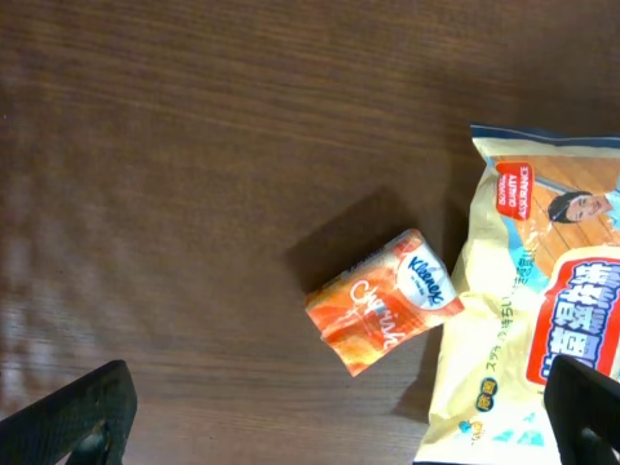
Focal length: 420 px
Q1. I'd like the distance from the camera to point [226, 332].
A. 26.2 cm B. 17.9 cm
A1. A. 26.2 cm

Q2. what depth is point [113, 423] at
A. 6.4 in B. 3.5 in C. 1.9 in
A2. B. 3.5 in

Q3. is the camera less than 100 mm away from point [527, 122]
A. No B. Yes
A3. A. No

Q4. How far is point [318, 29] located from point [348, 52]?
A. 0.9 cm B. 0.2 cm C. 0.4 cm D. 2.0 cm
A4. D. 2.0 cm

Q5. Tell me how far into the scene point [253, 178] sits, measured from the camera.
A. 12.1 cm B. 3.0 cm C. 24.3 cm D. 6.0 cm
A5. C. 24.3 cm

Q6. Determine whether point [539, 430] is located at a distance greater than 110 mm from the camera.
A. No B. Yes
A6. B. Yes

